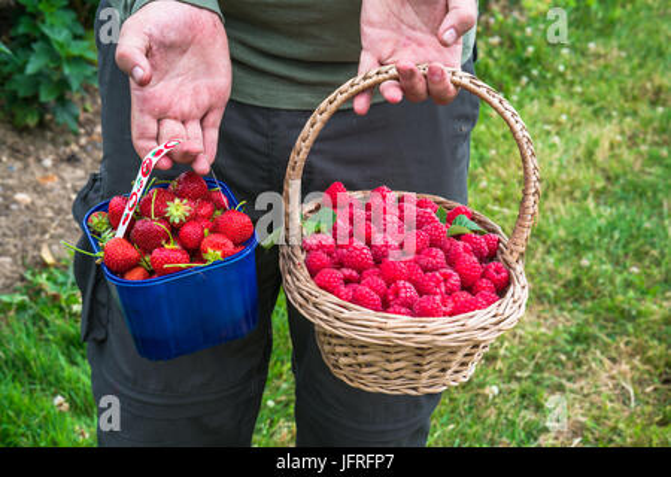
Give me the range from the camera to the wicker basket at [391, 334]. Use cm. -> approximately 96 cm
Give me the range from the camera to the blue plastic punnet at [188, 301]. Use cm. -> approximately 99 cm
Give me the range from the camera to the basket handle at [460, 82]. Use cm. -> approximately 100 cm
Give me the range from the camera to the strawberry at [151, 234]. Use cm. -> approximately 100 cm
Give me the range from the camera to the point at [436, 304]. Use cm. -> approximately 100 cm
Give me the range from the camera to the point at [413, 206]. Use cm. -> approximately 110 cm
